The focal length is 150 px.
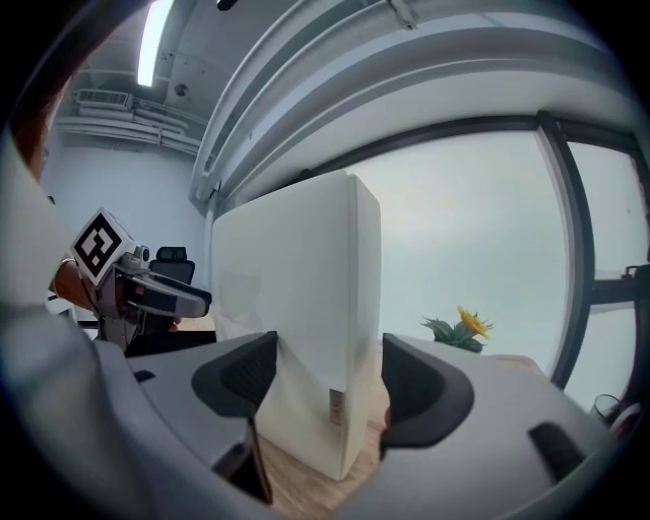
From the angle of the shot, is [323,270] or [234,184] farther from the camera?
[234,184]

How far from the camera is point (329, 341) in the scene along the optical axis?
0.083 meters

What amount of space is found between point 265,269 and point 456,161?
1007 millimetres

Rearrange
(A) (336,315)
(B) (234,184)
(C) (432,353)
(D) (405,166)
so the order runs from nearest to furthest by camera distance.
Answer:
(C) (432,353), (A) (336,315), (D) (405,166), (B) (234,184)

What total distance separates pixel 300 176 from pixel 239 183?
0.971m

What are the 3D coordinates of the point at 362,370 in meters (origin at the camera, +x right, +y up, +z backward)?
(0.024, -0.079, -0.093)

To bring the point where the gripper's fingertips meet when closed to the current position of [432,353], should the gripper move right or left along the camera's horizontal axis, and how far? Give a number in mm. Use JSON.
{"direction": "right", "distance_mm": 53}

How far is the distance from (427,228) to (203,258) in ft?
8.514

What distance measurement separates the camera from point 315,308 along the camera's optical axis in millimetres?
88

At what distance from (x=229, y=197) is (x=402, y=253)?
7.734 feet

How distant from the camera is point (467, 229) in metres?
0.570

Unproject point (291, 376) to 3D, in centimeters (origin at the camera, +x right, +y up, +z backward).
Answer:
(-2.7, -9.1, -10.0)

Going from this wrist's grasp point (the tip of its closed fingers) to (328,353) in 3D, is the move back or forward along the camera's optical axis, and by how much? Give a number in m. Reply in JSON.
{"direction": "back", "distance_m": 0.023}

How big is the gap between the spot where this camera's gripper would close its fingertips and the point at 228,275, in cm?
9.5

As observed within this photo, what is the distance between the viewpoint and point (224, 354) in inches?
2.04

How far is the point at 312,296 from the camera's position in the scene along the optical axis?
0.090 metres

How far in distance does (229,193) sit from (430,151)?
244.7 cm

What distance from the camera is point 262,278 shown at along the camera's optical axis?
10.7cm

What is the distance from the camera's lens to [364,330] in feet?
0.298

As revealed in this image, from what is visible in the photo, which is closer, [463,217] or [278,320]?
[278,320]

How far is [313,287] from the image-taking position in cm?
9.0

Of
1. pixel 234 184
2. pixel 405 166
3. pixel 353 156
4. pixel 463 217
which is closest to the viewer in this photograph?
pixel 463 217

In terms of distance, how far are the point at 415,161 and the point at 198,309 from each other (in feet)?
3.533

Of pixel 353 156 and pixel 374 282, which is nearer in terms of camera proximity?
pixel 374 282

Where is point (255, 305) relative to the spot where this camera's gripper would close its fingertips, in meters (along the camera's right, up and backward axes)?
(-0.049, 0.017, -0.004)

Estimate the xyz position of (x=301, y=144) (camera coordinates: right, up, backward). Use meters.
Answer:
(-0.174, 0.761, -0.876)

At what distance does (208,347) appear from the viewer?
0.054 metres
